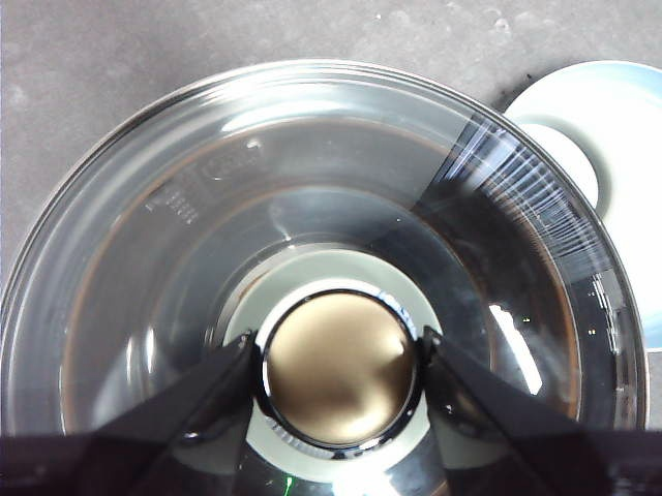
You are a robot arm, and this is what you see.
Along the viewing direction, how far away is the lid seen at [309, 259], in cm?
15.5

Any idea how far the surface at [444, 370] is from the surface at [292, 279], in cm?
6.3

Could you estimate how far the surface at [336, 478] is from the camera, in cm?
13.7

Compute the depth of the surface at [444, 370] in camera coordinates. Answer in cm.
10.4

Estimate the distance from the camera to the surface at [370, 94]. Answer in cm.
19.2

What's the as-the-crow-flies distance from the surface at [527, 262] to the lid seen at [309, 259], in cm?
9.6

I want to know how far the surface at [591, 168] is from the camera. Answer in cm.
35.5

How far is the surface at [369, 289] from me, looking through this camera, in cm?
11.5

